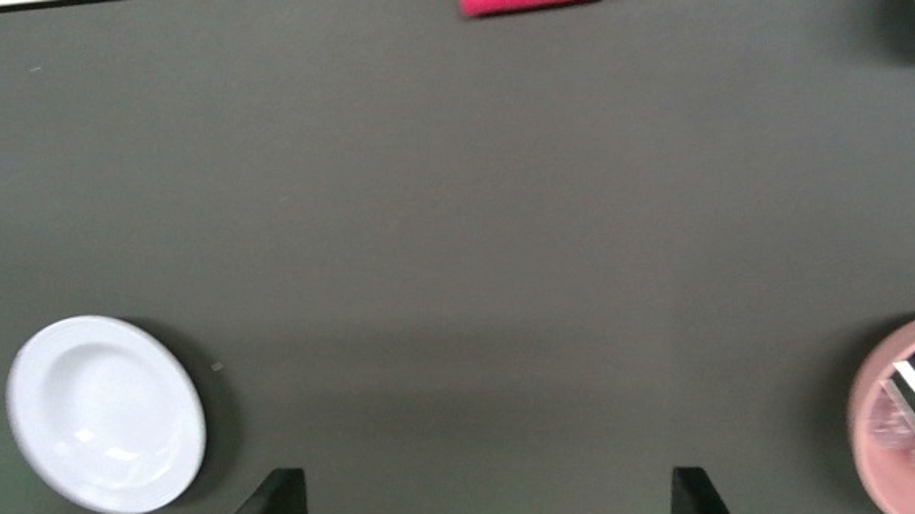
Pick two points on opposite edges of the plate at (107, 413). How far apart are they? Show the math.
Physical size ~ 22.8 cm
Edge pixels: (30, 340), (183, 492)
Size in pixels = sqrt((183 - 30)**2 + (492 - 340)**2) = 216 px
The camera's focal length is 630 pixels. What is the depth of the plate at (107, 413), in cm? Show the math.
Depth = focal length * physical size / size in pixels = 630 * 22.8 / 216 = 66.5 cm
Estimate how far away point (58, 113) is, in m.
0.61
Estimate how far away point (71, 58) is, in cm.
59.5
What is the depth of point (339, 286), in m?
0.61
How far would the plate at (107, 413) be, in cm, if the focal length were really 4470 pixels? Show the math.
Depth = focal length * physical size / size in pixels = 4470 * 22.8 / 216 = 471.8 cm
